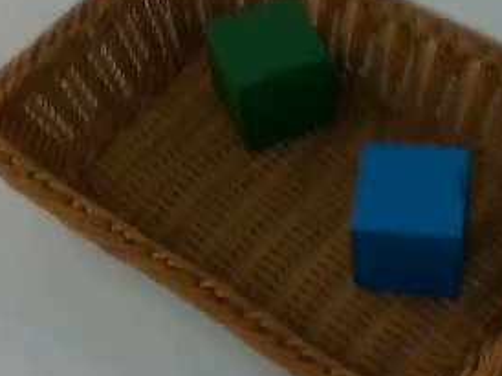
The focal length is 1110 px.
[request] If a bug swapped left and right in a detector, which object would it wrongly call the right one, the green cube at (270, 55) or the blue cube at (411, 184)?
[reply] the green cube
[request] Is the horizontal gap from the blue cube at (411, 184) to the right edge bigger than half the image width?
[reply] no
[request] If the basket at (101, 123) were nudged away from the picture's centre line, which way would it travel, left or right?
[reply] left
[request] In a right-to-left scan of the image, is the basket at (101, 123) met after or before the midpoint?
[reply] after
